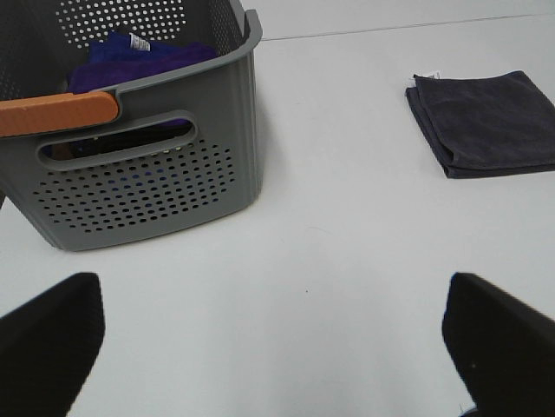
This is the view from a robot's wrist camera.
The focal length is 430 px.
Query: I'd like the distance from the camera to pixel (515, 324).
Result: 9.2 centimeters
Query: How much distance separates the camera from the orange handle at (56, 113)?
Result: 28.7 centimeters
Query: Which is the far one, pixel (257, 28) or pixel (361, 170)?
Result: pixel (361, 170)
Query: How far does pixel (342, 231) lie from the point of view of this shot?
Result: 43.5 centimeters
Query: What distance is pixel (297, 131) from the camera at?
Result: 53.8 centimeters
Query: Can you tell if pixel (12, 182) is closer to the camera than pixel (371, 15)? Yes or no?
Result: yes
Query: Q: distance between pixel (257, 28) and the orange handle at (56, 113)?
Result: 15.6 centimeters
